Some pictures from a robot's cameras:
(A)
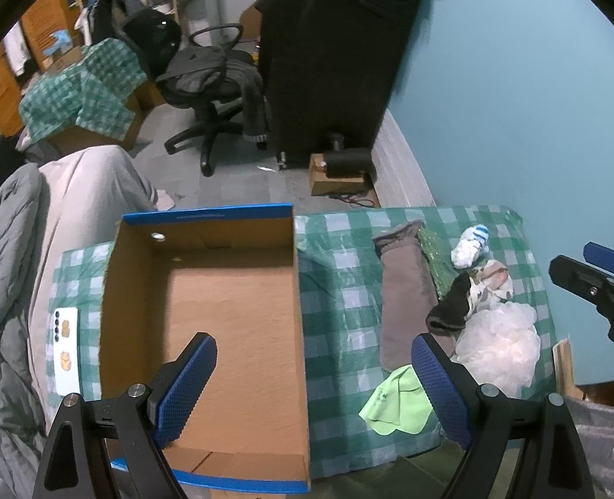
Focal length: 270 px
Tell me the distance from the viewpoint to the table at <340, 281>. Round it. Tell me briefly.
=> Depth: 37 centimetres.
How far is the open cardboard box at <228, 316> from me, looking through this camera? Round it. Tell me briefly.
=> The open cardboard box at <228, 316> sits about 34 centimetres away.
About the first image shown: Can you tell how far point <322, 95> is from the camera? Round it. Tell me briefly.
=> It's about 90 centimetres away.
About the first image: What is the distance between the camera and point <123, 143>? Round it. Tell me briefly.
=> The camera is 130 centimetres from point <123, 143>.
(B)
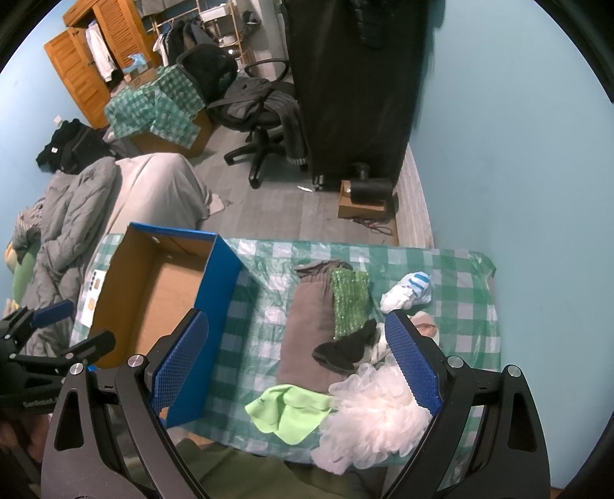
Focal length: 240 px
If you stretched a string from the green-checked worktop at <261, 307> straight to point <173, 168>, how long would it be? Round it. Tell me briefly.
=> 106 centimetres
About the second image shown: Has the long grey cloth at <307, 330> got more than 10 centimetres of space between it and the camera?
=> Yes
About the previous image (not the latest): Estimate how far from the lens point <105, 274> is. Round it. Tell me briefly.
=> Looks like 24 centimetres.
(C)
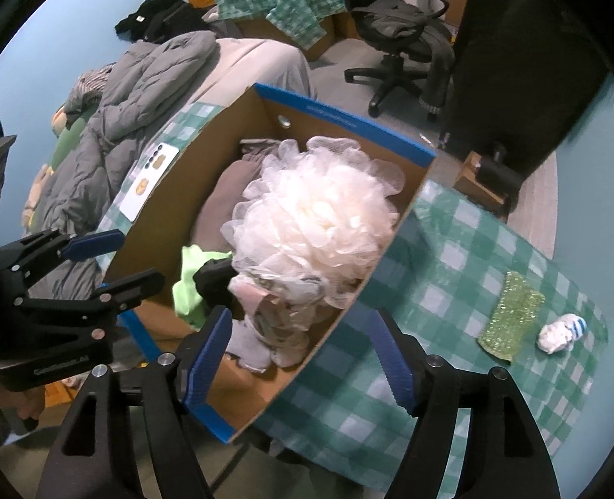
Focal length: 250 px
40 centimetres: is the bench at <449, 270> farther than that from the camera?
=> No
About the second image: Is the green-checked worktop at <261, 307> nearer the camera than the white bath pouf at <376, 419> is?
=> No
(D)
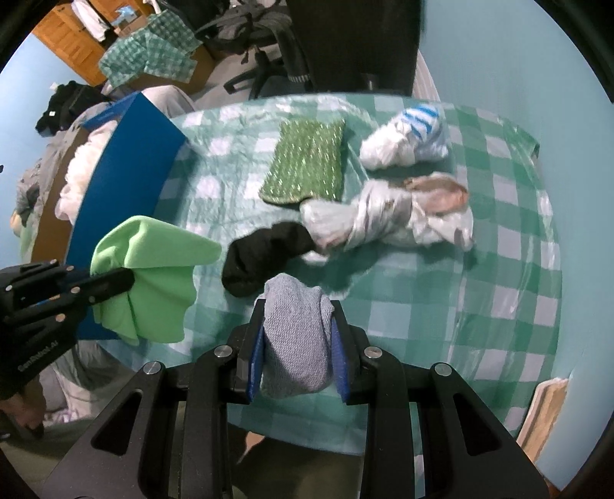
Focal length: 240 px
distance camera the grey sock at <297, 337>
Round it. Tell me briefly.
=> The grey sock at <297, 337> sits about 9 centimetres away.
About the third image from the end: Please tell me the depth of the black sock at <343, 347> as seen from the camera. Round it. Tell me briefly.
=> It's about 29 centimetres away.
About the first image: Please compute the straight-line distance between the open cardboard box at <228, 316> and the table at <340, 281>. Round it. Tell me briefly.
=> 17 centimetres or so.
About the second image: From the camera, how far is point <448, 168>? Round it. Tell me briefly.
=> The camera is 55 centimetres from point <448, 168>.
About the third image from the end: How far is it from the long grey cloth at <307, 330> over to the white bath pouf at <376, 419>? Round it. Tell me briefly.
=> Roughly 16 centimetres.
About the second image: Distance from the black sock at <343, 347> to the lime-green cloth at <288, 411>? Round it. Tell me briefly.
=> 15 centimetres
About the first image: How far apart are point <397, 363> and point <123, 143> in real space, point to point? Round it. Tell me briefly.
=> Somewhere around 182 centimetres.
